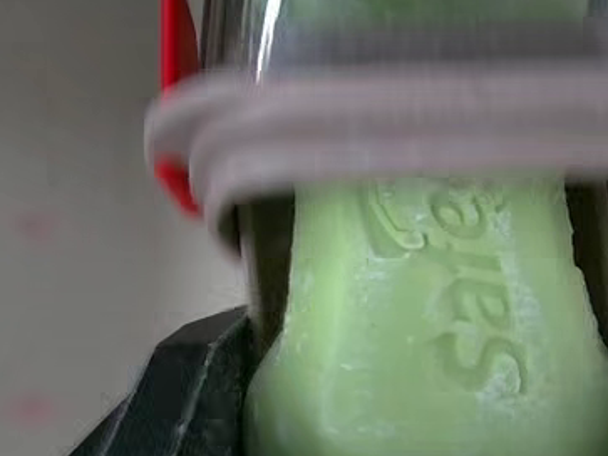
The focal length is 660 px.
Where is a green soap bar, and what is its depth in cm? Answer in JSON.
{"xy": [441, 403], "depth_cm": 7.5}
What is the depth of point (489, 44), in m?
0.079
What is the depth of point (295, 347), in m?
0.080
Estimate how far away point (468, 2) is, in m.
0.082
